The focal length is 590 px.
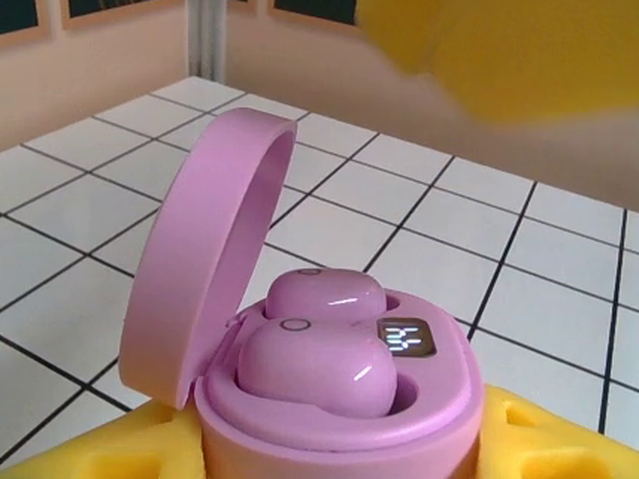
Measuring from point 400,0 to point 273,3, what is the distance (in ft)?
2.501

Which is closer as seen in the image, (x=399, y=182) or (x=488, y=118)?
(x=488, y=118)

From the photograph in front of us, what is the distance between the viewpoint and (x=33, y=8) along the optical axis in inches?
23.58

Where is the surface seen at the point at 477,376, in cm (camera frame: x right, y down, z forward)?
(2.1, 1.8, 8.0)

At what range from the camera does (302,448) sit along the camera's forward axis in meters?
0.066

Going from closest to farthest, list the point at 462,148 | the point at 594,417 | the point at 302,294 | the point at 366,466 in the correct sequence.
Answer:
the point at 366,466 → the point at 302,294 → the point at 594,417 → the point at 462,148

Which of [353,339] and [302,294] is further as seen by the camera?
[302,294]

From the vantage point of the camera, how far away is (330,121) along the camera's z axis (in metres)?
0.764

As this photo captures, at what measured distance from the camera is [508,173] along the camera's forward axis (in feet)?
2.277

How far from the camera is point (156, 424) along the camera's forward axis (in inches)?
2.99

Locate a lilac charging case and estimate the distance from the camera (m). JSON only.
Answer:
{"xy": [341, 446], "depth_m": 0.066}

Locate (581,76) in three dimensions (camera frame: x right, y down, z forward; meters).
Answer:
(0.029, -0.018, 0.065)

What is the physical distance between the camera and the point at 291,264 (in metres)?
0.502

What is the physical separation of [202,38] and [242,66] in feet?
0.230

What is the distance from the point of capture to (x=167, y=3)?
78.2cm

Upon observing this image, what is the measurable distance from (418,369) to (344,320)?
0.061ft

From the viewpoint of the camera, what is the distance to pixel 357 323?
0.096 meters

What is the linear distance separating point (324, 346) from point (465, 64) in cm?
3.8
